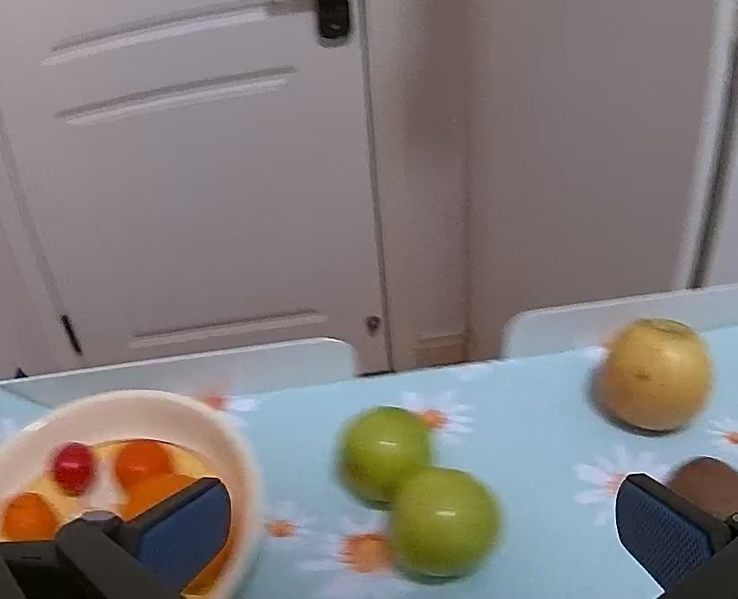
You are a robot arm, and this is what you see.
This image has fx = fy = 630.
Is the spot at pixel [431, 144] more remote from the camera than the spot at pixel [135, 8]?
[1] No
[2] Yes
2

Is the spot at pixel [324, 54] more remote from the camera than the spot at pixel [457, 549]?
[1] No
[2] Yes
2

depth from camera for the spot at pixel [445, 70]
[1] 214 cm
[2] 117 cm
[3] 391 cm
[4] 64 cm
2

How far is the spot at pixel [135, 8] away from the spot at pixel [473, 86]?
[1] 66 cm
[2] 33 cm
1

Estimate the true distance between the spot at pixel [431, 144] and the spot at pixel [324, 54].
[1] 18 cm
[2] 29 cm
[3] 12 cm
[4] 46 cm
2

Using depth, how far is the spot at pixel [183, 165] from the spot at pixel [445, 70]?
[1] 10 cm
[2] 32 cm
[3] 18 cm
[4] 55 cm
4

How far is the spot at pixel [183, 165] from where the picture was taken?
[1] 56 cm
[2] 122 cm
2

